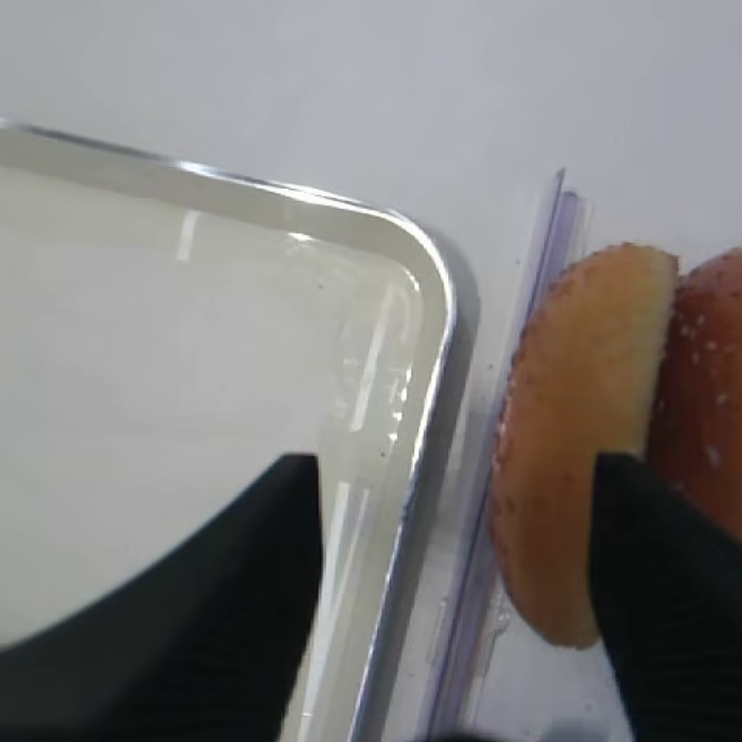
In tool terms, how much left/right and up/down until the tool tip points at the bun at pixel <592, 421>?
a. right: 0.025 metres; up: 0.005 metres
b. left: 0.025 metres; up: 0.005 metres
a
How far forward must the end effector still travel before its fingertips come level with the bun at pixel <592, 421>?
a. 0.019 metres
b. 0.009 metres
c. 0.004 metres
a
